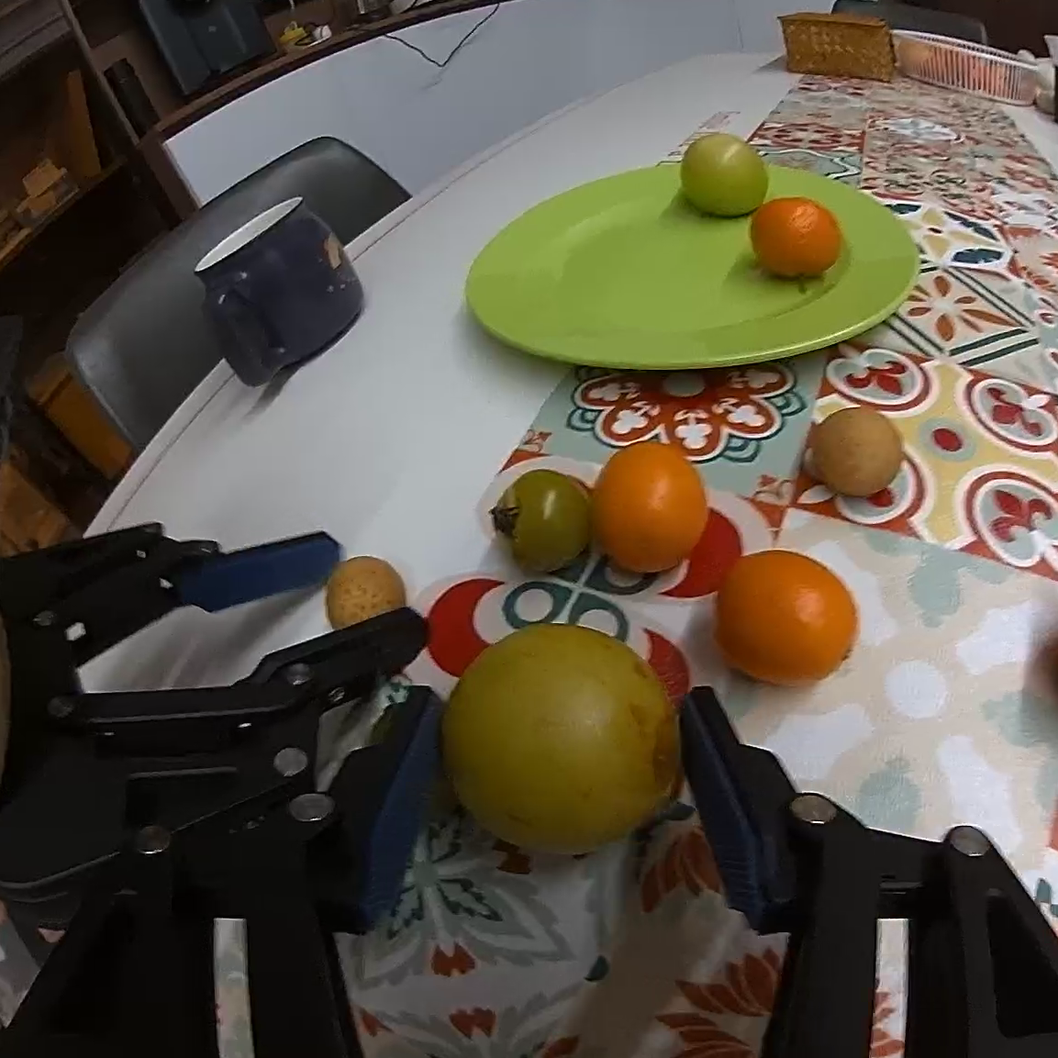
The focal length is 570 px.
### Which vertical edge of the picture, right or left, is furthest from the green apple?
left

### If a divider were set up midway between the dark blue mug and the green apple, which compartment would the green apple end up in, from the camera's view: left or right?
right

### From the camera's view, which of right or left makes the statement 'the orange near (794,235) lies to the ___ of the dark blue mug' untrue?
left

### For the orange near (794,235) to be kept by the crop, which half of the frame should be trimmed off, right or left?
left

